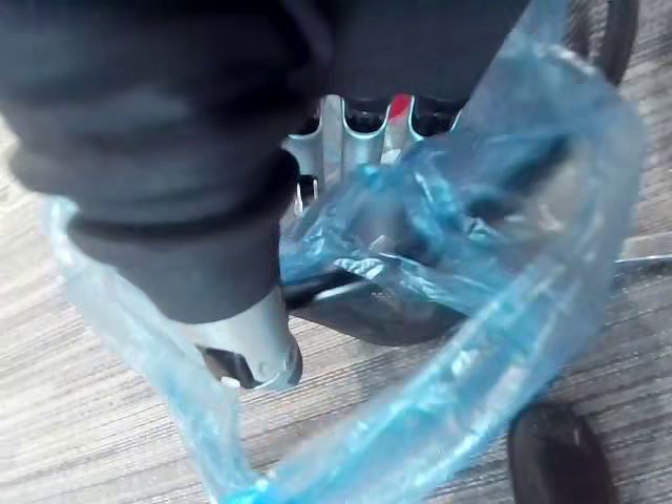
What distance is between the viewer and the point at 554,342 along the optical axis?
144mm

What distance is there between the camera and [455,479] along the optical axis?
0.955 feet

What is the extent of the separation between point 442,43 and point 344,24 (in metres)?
0.024

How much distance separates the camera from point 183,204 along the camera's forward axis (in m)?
0.051

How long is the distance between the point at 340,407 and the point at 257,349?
0.897 feet

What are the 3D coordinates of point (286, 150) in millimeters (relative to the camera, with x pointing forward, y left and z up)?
(61, 8, 22)

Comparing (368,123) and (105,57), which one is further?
(368,123)

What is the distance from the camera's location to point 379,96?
0.243 feet

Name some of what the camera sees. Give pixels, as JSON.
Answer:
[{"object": "blue bag", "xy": [452, 263]}]

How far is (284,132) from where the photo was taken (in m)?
0.055

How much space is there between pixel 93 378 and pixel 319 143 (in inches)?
18.89

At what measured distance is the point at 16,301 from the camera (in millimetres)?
543

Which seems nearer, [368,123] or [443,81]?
[443,81]

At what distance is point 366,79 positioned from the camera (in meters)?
0.069

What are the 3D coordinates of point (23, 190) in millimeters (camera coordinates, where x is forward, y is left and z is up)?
(675, 650, 157)

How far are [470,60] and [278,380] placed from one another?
0.100m

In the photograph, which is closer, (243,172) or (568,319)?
(243,172)

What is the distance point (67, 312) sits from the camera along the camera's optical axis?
0.487 metres
